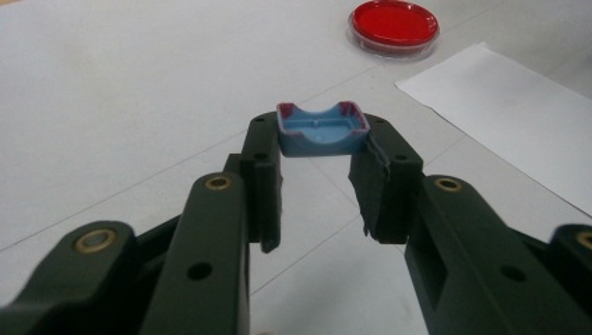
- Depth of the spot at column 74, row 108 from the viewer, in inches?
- 8.4in from the camera.
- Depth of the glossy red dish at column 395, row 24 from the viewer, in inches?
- 10.5in from the camera.
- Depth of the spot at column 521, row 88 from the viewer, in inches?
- 9.3in from the camera.
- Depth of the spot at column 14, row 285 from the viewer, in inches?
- 5.4in from the camera.
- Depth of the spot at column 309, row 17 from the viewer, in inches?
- 11.8in from the camera.
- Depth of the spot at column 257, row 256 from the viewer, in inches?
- 6.0in from the camera.
